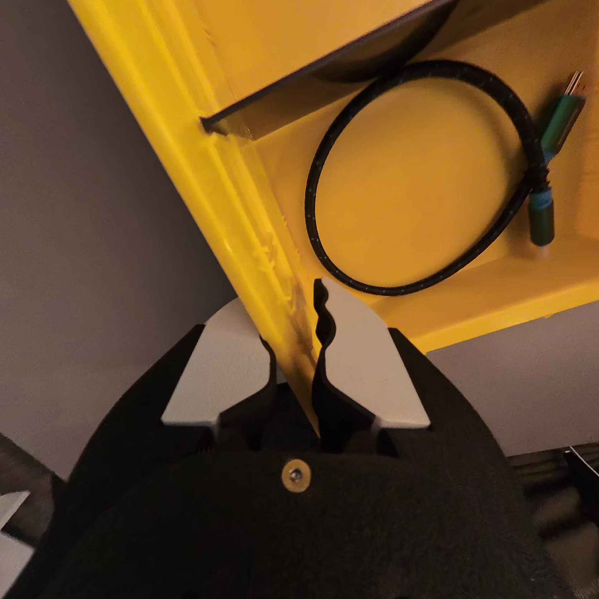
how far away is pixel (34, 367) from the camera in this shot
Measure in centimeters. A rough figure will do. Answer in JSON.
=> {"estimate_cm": 22}
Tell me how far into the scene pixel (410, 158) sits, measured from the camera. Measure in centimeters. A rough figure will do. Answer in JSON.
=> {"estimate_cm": 15}
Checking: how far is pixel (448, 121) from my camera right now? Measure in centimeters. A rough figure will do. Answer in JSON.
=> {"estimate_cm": 14}
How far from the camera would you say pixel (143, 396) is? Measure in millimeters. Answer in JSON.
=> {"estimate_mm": 68}
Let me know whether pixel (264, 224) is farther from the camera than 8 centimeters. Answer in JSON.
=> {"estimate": true}
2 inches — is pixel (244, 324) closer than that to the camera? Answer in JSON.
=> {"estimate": false}
